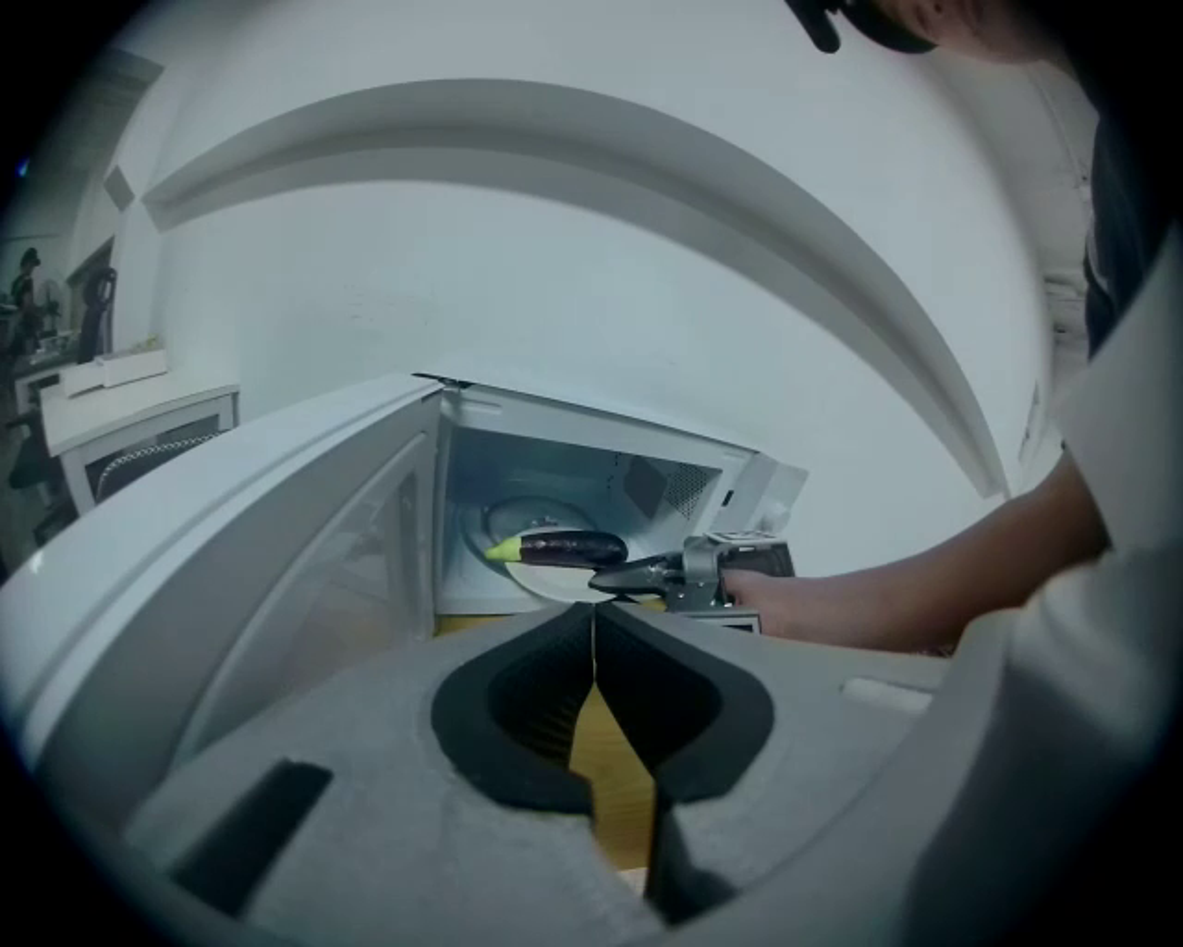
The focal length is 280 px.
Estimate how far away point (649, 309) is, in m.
0.516
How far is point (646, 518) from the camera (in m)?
0.429
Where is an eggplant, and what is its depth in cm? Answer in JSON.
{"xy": [568, 548], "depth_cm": 31.0}
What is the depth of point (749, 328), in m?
0.535
